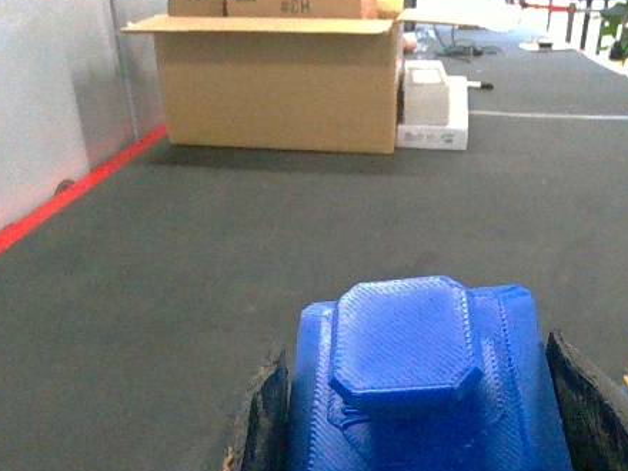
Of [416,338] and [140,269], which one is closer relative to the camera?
[416,338]

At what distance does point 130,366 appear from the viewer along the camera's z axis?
0.564 metres

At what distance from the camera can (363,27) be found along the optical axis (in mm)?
940

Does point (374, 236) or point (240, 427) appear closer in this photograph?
point (240, 427)

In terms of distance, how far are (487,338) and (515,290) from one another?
0.016 metres

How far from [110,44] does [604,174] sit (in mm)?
956

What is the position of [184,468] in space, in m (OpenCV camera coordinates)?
(-0.016, 0.029, 0.072)

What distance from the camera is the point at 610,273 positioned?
68.4cm

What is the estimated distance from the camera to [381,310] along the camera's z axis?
8.7cm

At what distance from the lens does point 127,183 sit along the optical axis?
3.332ft

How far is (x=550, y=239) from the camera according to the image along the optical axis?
0.772 meters

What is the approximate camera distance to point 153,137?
125.4 cm

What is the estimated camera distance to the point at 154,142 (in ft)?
4.033

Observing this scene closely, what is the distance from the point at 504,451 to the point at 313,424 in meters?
0.027

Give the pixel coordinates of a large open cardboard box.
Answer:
[274,80]

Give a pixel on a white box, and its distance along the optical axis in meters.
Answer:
[434,113], 1.123 meters

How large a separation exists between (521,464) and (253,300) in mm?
597

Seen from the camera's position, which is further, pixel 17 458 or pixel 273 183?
pixel 273 183

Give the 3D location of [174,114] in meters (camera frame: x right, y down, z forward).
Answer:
(-0.268, -0.235, 1.152)
